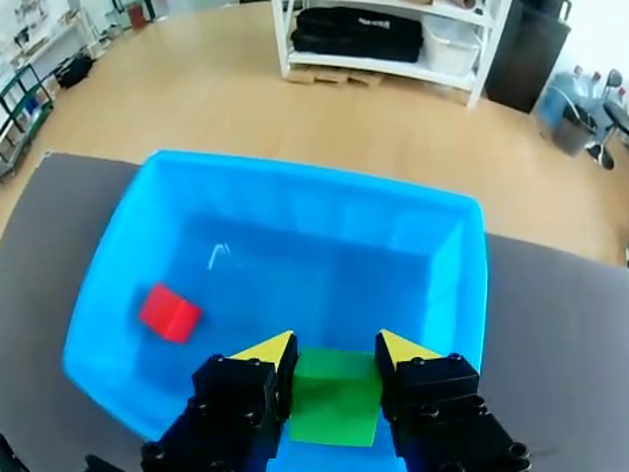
### Going by depth from the camera, is the red cube at pixel (169, 313) the nearer one relative to the green cube at pixel (336, 411)? Write 1 for yes and 0 for no.
0

### Okay, the spot at pixel (332, 364) versus the blue plastic box at pixel (449, 269): which one's closer to the camera? Answer in a sentence.
In the comparison between the spot at pixel (332, 364) and the blue plastic box at pixel (449, 269), the closer to the camera is the spot at pixel (332, 364).

### What's the distance from my viewpoint to the spot at pixel (200, 100)? Answer in a sentence.
Looking through the camera, the spot at pixel (200, 100) is about 60.0 inches away.

### How far is it from the blue plastic box at pixel (449, 269) over to the red cube at pixel (169, 313)? Answer in a sentence.
The red cube at pixel (169, 313) lies at a distance from the blue plastic box at pixel (449, 269) of about 7.1 inches.

### How far off is the spot at pixel (171, 72) from whoever took this picture? Answer in a sentence.
Along the camera's viewing axis, the spot at pixel (171, 72) is 69.4 inches out.

### Compute the depth of the spot at pixel (318, 89) in camera coordinates. Answer in a sentence.
From the lens, the spot at pixel (318, 89) is about 56.9 inches away.

### what depth is the spot at pixel (185, 375) at
Answer in a sentence.
The spot at pixel (185, 375) appears at a camera distance of 6.9 inches.

### What's the range from the camera to the spot at pixel (229, 280)? Answer in a sentence.
The spot at pixel (229, 280) lies at roughly 8.1 inches from the camera.

